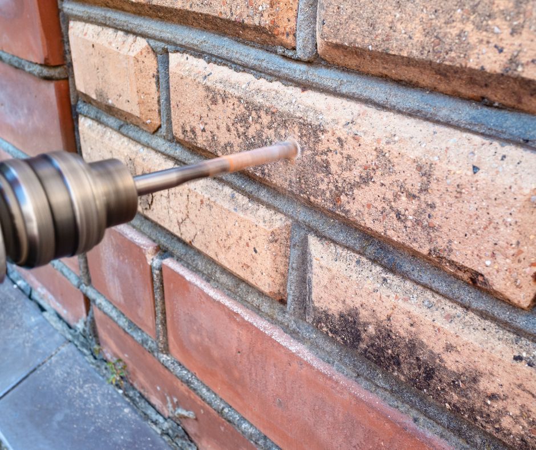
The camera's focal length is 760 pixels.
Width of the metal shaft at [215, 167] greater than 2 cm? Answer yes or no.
No.
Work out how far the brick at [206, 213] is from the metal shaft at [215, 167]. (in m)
0.156 m.
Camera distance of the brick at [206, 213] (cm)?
58.7 cm.
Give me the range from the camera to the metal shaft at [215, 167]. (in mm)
434 mm.
